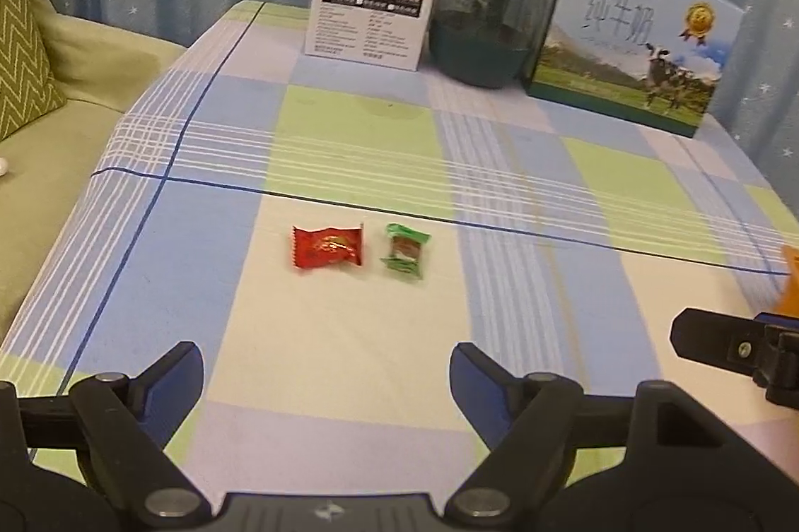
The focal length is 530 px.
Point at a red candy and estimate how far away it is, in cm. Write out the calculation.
Position in the image: (324, 246)
Edge pixels: (292, 247), (361, 248)
Size in pixels = √((361 − 292)² + (248 − 247)²) = 69 px
True size ≈ 4.5 cm
Depth = focal length × true size / size in pixels = 530 × 4.5 / 69 = 34.6 cm
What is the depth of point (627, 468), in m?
0.06
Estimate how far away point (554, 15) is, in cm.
54.2
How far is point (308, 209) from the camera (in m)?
0.39
